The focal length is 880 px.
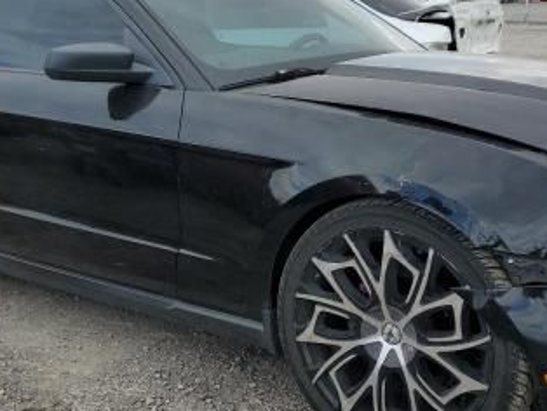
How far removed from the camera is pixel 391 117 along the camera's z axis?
103 inches

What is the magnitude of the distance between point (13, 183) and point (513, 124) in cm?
194

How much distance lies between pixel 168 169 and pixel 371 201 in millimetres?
750

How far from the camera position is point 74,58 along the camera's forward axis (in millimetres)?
2880

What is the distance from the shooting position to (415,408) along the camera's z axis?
8.36ft

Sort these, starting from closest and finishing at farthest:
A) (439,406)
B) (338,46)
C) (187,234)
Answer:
(439,406), (187,234), (338,46)

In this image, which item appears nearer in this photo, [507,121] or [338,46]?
[507,121]

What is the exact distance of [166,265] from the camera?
3.04m

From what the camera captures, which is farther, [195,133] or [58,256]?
[58,256]

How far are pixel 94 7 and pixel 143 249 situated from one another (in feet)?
3.09

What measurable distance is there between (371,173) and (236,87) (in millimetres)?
667

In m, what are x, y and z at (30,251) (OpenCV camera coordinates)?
(-0.95, 0.18, 3.49)

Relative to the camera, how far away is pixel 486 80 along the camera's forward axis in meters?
2.87

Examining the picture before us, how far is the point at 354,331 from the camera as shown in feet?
8.66

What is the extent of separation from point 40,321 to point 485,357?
216 centimetres

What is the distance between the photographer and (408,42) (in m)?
3.88

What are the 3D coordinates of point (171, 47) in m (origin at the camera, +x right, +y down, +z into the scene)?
(-0.35, -0.54, 3.06)

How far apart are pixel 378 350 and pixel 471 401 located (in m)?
0.30

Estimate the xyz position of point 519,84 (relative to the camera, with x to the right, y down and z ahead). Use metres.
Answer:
(0.79, -0.39, 2.83)

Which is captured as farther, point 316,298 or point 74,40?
point 74,40

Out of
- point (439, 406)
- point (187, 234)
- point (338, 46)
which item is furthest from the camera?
point (338, 46)

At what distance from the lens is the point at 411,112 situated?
2.59 m

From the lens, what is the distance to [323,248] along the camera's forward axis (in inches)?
104
